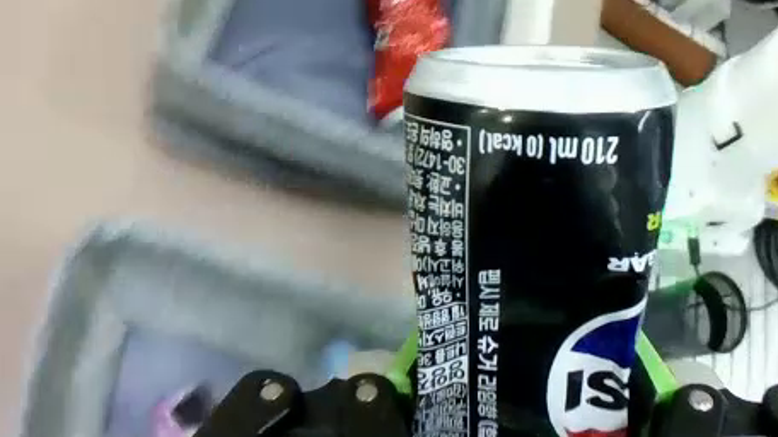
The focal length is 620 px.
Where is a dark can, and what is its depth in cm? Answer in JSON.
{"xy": [539, 147], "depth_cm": 9.5}
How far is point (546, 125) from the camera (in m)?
0.094
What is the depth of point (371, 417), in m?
0.102
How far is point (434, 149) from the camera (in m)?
0.102
